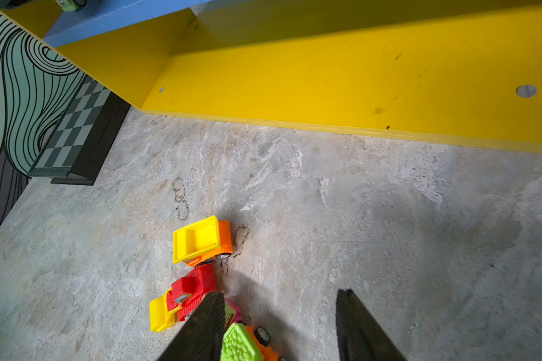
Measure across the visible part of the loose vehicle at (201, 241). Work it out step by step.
True size: about 5.0 cm
Edges: (173, 251), (230, 231)
Apparent size = sqrt((230 - 173)^2 + (251 - 231)^2) = 60 px
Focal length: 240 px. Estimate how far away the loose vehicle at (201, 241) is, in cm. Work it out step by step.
Distance from the camera = focal length * true size / apparent size = 240 * 5.0 / 60 = 20.0 cm
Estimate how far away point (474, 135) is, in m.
0.15
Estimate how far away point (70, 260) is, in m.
0.33
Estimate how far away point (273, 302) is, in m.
0.18
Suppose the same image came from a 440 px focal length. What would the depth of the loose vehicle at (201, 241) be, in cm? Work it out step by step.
Distance from the camera = focal length * true size / apparent size = 440 * 5.0 / 60 = 36.7 cm
